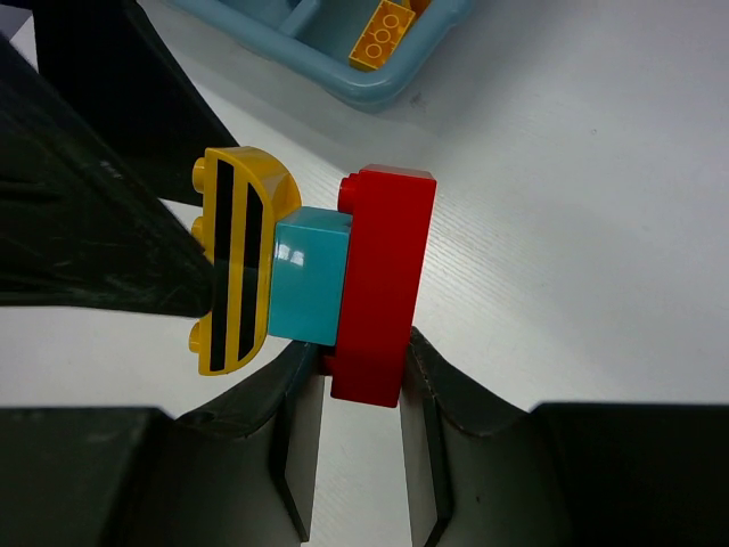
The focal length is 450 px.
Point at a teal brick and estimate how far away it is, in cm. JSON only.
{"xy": [299, 291], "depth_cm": 11.8}
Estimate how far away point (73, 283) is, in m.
0.090
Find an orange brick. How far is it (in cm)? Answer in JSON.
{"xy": [382, 32], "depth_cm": 37.6}
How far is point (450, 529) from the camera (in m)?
0.069
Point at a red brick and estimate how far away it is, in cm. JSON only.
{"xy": [382, 286], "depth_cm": 11.5}
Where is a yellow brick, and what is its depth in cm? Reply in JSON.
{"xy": [234, 260], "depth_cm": 11.8}
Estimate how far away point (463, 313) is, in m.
0.326
